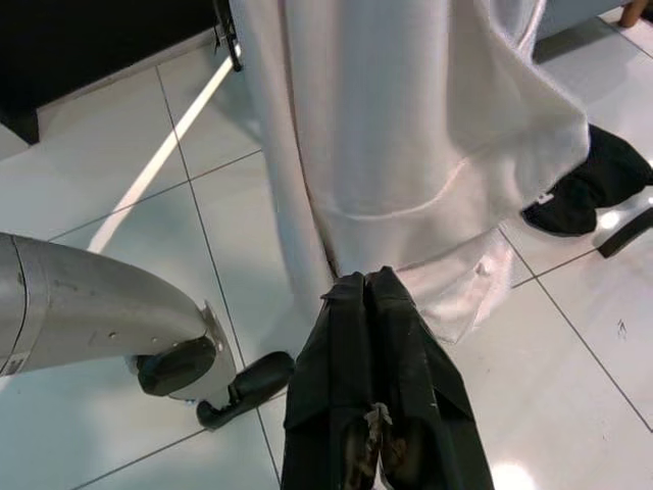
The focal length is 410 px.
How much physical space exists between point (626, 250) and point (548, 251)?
0.435 ft

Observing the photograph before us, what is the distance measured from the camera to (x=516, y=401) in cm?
66.2

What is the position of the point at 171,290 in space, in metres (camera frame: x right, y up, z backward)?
(-0.151, -0.053, -0.397)

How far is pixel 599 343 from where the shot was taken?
67.8 centimetres

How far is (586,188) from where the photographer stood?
767mm

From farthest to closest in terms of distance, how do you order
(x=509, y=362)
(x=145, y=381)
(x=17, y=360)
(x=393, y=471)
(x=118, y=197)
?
(x=118, y=197)
(x=509, y=362)
(x=145, y=381)
(x=17, y=360)
(x=393, y=471)

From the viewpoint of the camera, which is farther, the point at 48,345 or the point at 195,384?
the point at 195,384

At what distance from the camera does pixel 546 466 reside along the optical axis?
620 millimetres

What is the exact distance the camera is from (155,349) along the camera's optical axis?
386 mm

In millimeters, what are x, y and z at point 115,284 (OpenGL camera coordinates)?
(-164, -37, -317)

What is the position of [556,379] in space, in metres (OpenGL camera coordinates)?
(0.376, -0.235, -0.666)

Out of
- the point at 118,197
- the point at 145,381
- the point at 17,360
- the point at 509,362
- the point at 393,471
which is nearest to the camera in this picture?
the point at 393,471

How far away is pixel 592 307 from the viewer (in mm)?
704

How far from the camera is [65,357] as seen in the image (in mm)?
288

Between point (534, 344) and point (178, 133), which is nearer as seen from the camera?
point (534, 344)

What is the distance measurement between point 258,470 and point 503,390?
427 millimetres

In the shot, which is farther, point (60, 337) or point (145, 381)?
point (145, 381)

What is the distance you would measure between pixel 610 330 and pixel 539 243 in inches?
7.26

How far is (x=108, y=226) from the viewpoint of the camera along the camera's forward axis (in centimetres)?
96.7

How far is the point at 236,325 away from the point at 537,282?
0.571 m

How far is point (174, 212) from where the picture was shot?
95.8cm

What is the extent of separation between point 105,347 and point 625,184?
0.875m

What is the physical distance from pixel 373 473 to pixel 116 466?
0.844m
